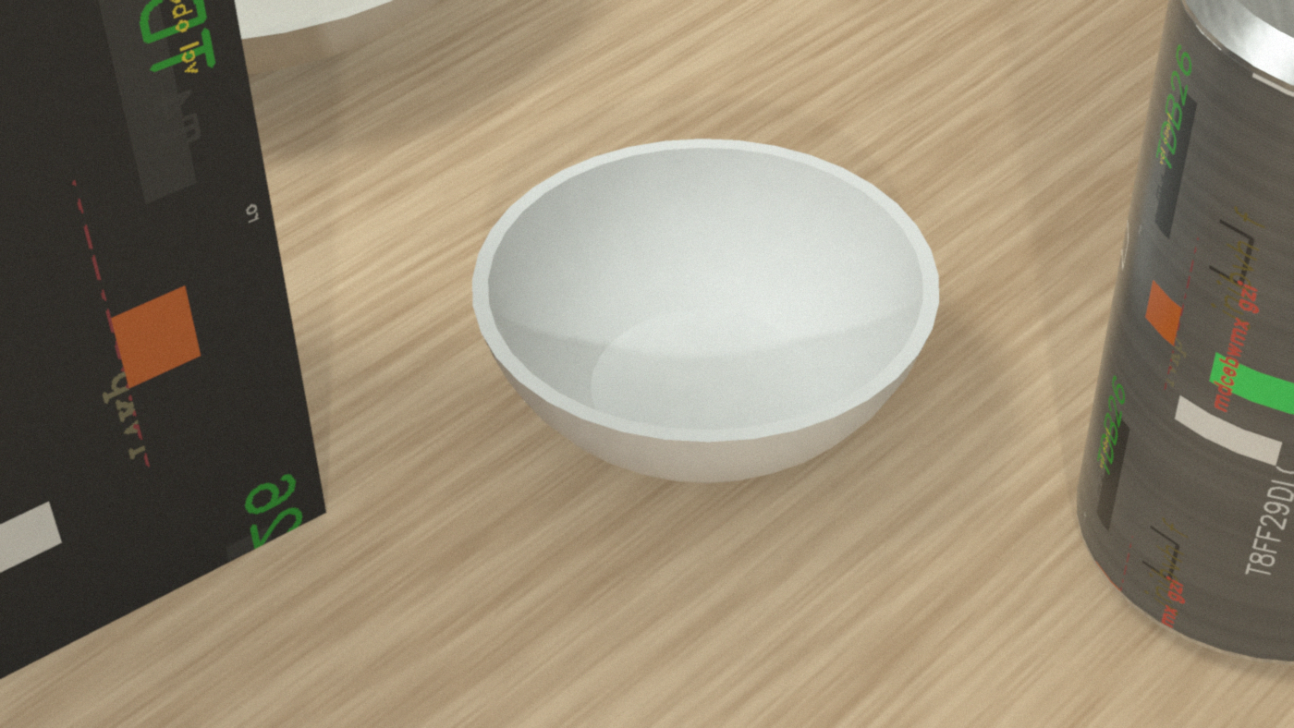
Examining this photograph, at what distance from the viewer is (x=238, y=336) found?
1.117ft

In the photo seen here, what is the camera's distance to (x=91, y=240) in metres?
0.311

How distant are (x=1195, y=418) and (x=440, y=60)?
0.235 meters

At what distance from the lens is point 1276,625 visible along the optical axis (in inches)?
13.32

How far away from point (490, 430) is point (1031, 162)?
0.145 meters

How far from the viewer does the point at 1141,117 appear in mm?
469

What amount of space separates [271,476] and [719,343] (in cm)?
9.6

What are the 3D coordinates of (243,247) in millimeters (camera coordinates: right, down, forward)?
(-66, -19, 330)

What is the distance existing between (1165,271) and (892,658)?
8.6 centimetres

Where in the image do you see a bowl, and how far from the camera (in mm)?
[705,306], 415 mm

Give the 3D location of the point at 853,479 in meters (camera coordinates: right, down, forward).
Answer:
(0.039, 0.022, 0.384)

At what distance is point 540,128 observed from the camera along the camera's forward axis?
0.469 m

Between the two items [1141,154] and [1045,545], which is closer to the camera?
[1141,154]

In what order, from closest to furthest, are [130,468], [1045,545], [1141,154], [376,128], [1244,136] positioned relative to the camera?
[1244,136], [1141,154], [130,468], [1045,545], [376,128]

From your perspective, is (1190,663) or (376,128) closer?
(1190,663)

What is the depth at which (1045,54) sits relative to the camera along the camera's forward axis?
1.603 feet

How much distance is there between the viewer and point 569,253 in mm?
407

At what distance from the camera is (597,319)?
408 millimetres
